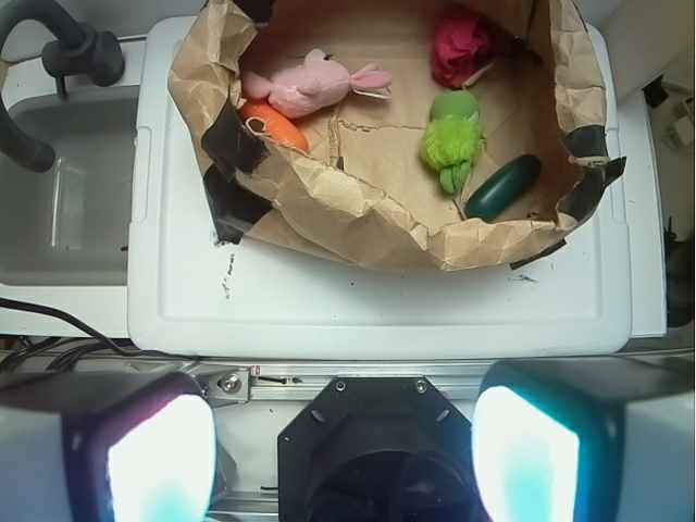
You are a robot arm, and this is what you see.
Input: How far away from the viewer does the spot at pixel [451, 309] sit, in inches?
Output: Approximately 10.7 inches.
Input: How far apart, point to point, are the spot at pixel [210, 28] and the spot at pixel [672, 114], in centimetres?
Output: Looks like 38.6 centimetres.
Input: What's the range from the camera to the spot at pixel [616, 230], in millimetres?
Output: Somewhere near 276 millimetres.
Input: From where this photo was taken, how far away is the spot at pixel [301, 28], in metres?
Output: Depth: 0.292 metres.
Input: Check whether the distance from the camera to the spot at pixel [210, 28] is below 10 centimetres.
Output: no
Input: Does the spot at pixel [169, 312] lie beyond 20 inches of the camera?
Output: no
